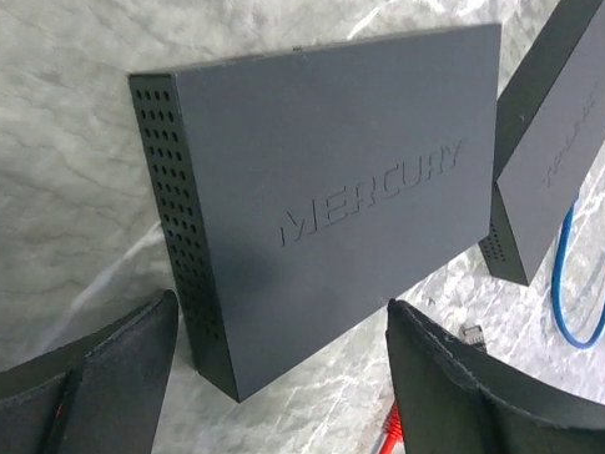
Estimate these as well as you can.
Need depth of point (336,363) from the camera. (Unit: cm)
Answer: 22.2 cm
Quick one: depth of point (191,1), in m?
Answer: 0.140 m
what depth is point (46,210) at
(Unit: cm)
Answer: 12.4 cm
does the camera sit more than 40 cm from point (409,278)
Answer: no
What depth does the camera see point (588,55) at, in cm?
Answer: 28.7 cm
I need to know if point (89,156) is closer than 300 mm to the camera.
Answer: yes
